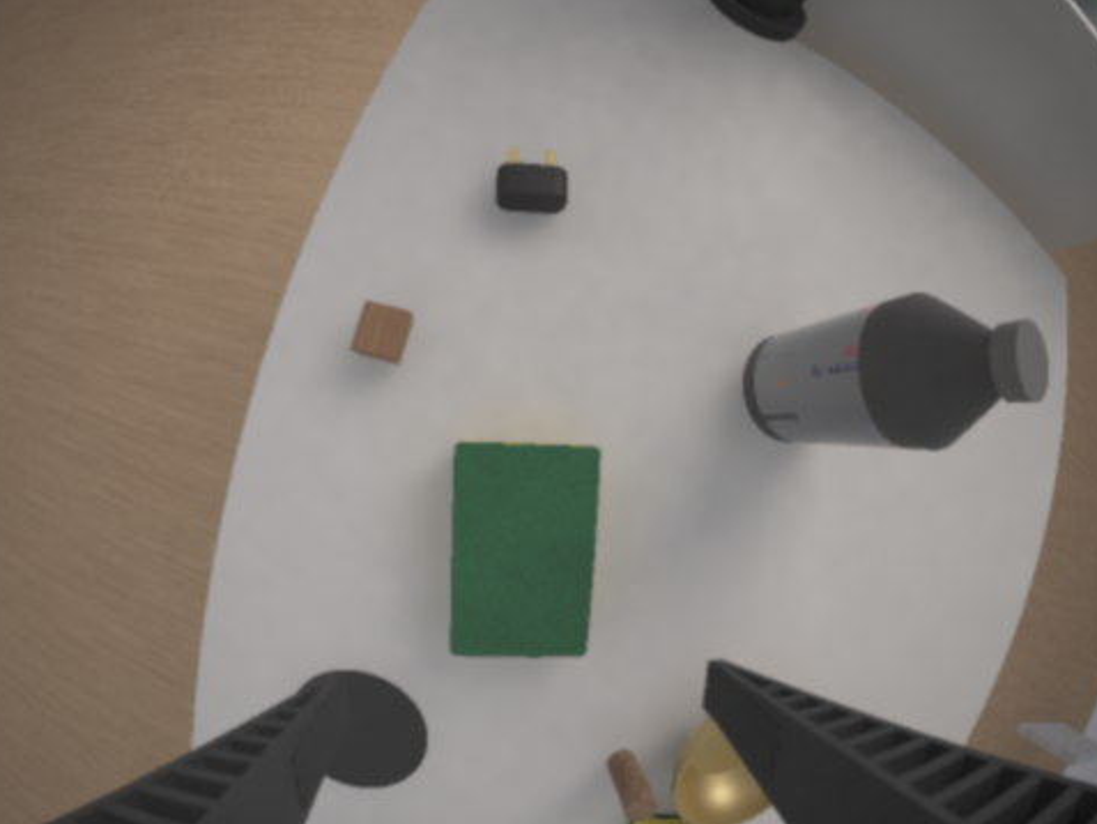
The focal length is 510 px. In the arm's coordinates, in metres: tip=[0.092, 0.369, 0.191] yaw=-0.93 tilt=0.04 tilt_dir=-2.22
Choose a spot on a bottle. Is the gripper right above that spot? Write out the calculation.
Bottle: at (891, 376)
Spot straight below the gripper: (504, 562)
Offset right in the picture: about 0.151 m
Offset up in the picture: about 0.088 m
Picture right, in the arm's axes = (cos(yaw), sin(yaw)) = (cos(-0.93), sin(-0.93)) = (0.598, -0.802)
Picture up, in the arm's axes = (-sin(yaw), cos(yaw)) = (0.802, 0.598)
Move = offset right * picture right + offset up * picture up = 0.151 * (0.598, -0.802) + 0.088 * (0.802, 0.598) = (0.161, -0.068) m
New position = tip + move = (0.092, 0.369) + (0.161, -0.068) = (0.253, 0.301) m
Length of the move = sqrt(0.161^2 + (-0.068)^2) = 0.175 m
Lined up (within 0.02 m)? 0.175 >= 0.02, so no
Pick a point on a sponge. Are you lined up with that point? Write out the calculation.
Sponge: at (523, 548)
Spot straight below the gripper: (504, 562)
Offset right in the picture: about 0.010 m
Offset up in the picture: about 0.008 m
Picture right, in the arm's axes = (cos(yaw), sin(yaw)) = (cos(-0.93), sin(-0.93)) = (0.598, -0.802)
Picture up, in the arm's axes = (-sin(yaw), cos(yaw)) = (0.802, 0.598)
Move = offset right * picture right + offset up * picture up = 0.010 * (0.598, -0.802) + 0.008 * (0.802, 0.598) = (0.012, -0.003) m
New position = tip + move = (0.092, 0.369) + (0.012, -0.003) = (0.104, 0.366) m
Length of the move = sqrt(0.012^2 + (-0.003)^2) = 0.012 m
Lined up (within 0.02 m)? 0.012 < 0.02, so yes
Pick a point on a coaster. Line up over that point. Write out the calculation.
Coaster: at (378, 733)
Spot straight below the gripper: (504, 562)
Offset right in the picture: about -0.080 m
Offset up in the picture: about -0.120 m
Picture right, in the arm's axes = (cos(yaw), sin(yaw)) = (cos(-0.93), sin(-0.93)) = (0.598, -0.802)
Picture up, in the arm's axes = (-sin(yaw), cos(yaw)) = (0.802, 0.598)
Move = offset right * picture right + offset up * picture up = -0.080 * (0.598, -0.802) + (-0.120) * (0.802, 0.598) = (-0.144, -0.008) m
New position = tip + move = (0.092, 0.369) + (-0.144, -0.008) = (-0.052, 0.361) m
Length of the move = sqrt((-0.144)^2 + (-0.008)^2) = 0.144 m
Lined up already (within 0.02 m)? 0.144 >= 0.02, so no
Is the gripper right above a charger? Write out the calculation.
Charger: at (532, 185)
Spot straight below the gripper: (504, 562)
Offset right in the picture: about 0.020 m
Offset up in the picture: about 0.202 m
Picture right, in the arm's axes = (cos(yaw), sin(yaw)) = (cos(-0.93), sin(-0.93)) = (0.598, -0.802)
Picture up, in the arm's axes = (-sin(yaw), cos(yaw)) = (0.802, 0.598)
Move = offset right * picture right + offset up * picture up = 0.020 * (0.598, -0.802) + 0.202 * (0.802, 0.598) = (0.174, 0.105) m
New position = tip + move = (0.092, 0.369) + (0.174, 0.105) = (0.266, 0.474) m
Length of the move = sqrt(0.174^2 + 0.105^2) = 0.203 m
Lined up (within 0.02 m)? 0.203 >= 0.02, so no
